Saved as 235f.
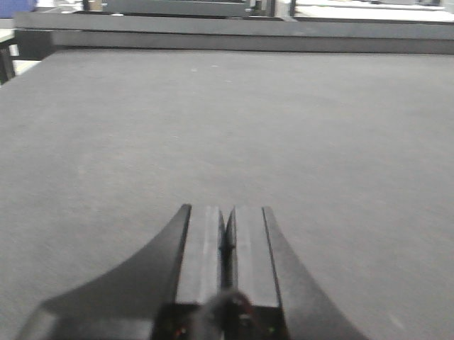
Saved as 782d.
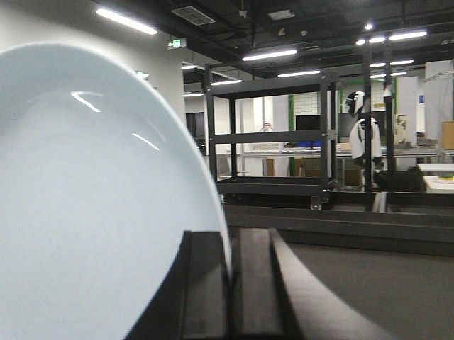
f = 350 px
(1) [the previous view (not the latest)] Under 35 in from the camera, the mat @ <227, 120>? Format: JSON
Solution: {"estimate": true}
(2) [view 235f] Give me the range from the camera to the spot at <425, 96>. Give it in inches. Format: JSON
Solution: {"estimate_in": 26.6}
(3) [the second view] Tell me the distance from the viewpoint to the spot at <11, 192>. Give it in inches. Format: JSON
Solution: {"estimate_in": 6.2}
